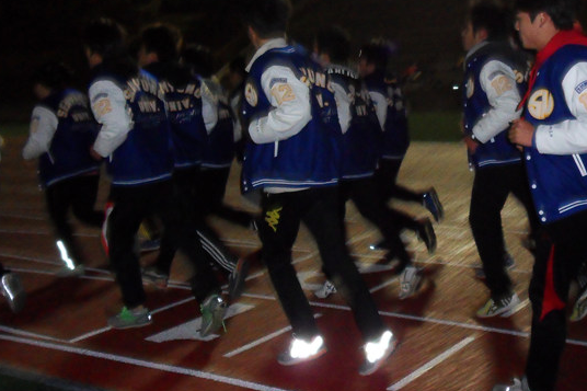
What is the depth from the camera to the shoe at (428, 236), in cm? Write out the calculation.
Edges: (422, 220), (433, 254)
Physical size parallel to the image plane ~ 24.8 cm
Size in pixels = sqrt((433 - 422)**2 + (254 - 220)**2) = 36 px
Focal length ~ 780 px
Distance from the camera = focal length * physical size / size in pixels = 780 * 24.8 / 36 = 537.3 cm
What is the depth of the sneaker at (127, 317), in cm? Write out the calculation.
Edges: (108, 320), (151, 317)
Physical size parallel to the image plane ~ 24.7 cm
Size in pixels = sqrt((151 - 108)**2 + (320 - 317)**2) = 43 px
Distance from the camera = focal length * physical size / size in pixels = 780 * 24.7 / 43 = 448.0 cm
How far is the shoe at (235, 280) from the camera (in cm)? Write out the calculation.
Edges: (239, 257), (232, 302)
Physical size parallel to the image plane ~ 25.8 cm
Size in pixels = sqrt((239 - 232)**2 + (302 - 257)**2) = 46 px
Distance from the camera = focal length * physical size / size in pixels = 780 * 25.8 / 46 = 437.5 cm
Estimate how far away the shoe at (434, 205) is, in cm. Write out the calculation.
Edges: (426, 190), (440, 221)
Physical size parallel to the image plane ~ 24.6 cm
Size in pixels = sqrt((440 - 426)**2 + (221 - 190)**2) = 34 px
Distance from the camera = focal length * physical size / size in pixels = 780 * 24.6 / 34 = 564.4 cm
